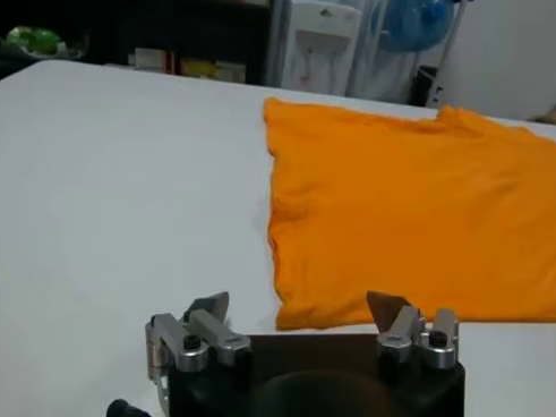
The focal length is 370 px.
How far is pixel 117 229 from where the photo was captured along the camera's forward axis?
0.951ft

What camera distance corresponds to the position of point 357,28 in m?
1.537

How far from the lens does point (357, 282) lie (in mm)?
268

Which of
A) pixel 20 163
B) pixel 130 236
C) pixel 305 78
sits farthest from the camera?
pixel 305 78

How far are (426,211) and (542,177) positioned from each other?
0.785ft

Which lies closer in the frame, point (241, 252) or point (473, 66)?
point (241, 252)

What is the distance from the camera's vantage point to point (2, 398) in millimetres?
176

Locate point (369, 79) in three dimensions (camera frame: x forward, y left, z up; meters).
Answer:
(2.029, -0.503, 0.703)

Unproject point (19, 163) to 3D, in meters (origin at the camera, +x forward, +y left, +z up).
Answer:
(0.350, 0.241, 0.042)

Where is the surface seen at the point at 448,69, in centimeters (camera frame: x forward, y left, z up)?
(204.1, -95.0, 76.9)

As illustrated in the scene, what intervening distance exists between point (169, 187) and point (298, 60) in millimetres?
1395

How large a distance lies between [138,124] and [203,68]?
4.881 feet

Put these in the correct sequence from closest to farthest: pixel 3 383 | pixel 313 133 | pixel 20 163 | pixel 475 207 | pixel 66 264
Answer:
pixel 3 383
pixel 66 264
pixel 20 163
pixel 475 207
pixel 313 133

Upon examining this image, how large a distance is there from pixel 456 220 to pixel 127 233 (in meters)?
0.303

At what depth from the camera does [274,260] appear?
282mm

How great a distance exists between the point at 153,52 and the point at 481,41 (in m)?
1.705

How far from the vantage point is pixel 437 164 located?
47.4 centimetres

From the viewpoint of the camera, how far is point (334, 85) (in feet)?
5.491

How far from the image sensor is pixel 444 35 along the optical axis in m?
1.540

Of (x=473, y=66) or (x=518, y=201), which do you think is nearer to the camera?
(x=518, y=201)

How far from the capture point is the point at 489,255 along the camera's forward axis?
12.60 inches

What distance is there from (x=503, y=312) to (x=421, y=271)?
0.062 m
